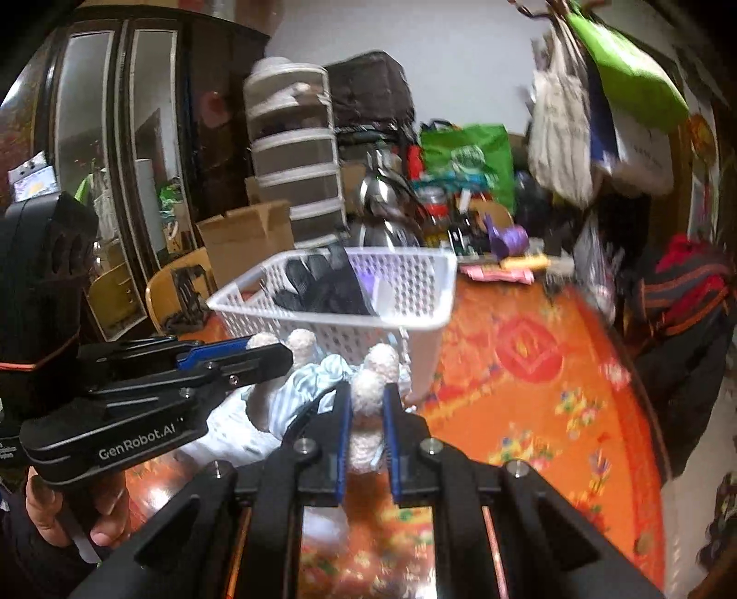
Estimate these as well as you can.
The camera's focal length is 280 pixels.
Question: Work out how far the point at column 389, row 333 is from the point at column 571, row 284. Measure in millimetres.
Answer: 547 millimetres

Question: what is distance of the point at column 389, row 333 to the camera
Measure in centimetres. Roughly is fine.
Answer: 26 centimetres

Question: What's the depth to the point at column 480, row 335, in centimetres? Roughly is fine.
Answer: 42 centimetres

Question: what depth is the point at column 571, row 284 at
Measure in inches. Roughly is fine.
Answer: 21 inches

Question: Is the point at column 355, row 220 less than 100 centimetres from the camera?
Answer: yes

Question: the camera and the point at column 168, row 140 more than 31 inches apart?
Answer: yes

